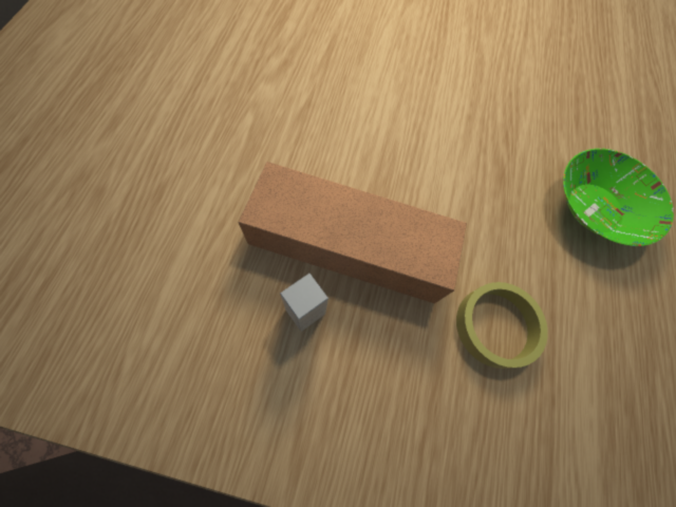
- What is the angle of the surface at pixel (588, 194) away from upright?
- 90°
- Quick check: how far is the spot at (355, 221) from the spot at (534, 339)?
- 23.6 cm
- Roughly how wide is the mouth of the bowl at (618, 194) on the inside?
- 13.6 cm
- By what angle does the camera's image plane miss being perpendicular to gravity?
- 21°
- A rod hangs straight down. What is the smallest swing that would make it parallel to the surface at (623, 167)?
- 41°
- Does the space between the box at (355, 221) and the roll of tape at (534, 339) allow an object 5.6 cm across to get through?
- No
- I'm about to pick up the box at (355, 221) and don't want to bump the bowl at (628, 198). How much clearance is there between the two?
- 14.9 cm
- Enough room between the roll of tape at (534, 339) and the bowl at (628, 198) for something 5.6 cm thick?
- Yes
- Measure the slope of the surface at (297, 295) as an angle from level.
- 0°
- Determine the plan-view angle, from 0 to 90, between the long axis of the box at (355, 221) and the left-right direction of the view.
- 17°
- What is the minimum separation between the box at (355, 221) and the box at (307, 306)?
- 3.3 cm
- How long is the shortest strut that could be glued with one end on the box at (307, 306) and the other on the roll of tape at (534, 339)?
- 15.0 cm
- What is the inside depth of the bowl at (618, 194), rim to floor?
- 3.5 cm
